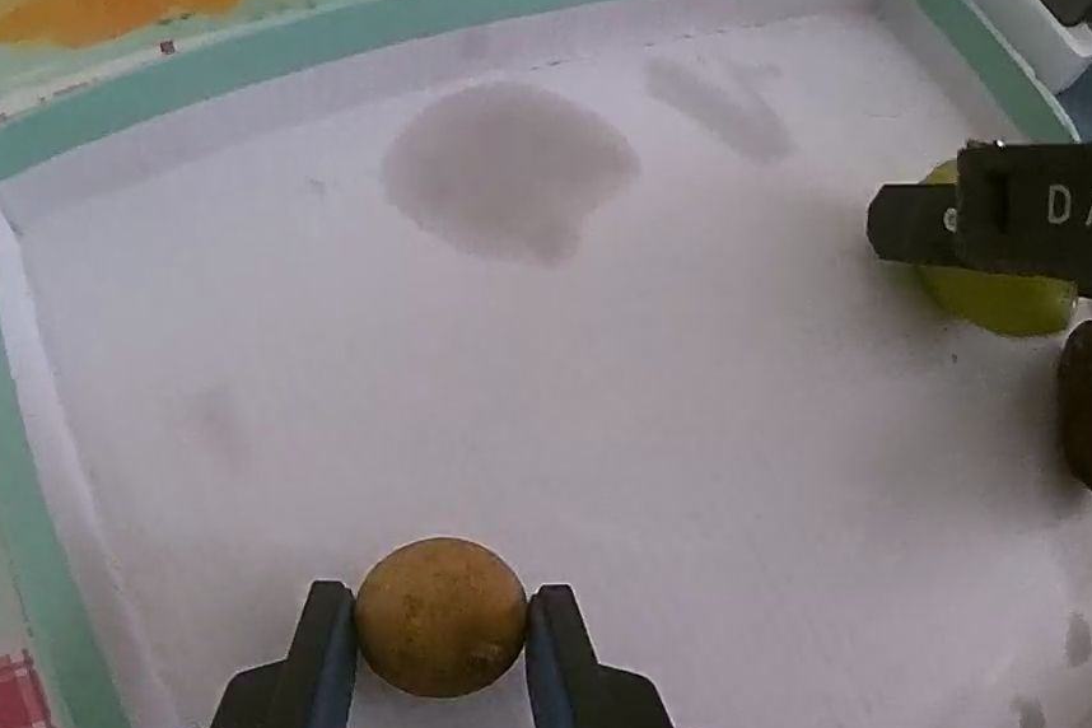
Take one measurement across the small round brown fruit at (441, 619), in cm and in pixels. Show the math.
Actual span ≈ 2.4 cm
Edge pixels: (441, 537), (441, 699)
Apparent span = 699 - 537 = 162 px
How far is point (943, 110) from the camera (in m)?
0.200
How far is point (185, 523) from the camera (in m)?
0.128
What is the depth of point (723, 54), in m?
0.189
